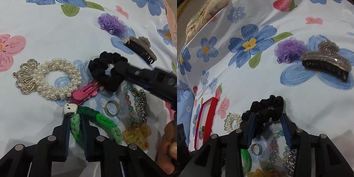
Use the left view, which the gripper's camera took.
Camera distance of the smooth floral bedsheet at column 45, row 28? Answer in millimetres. Maybe 163 millimetres.
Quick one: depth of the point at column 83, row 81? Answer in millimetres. It's 149 millimetres away.
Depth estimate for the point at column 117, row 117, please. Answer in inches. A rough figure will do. Roughly 6 inches from the viewpoint.
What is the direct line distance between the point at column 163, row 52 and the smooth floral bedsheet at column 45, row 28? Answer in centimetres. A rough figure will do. Around 53 centimetres, point to point.
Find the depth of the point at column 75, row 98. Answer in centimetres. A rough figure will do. It's roughly 13 centimetres from the lens.
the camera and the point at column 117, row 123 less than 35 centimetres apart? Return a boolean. true
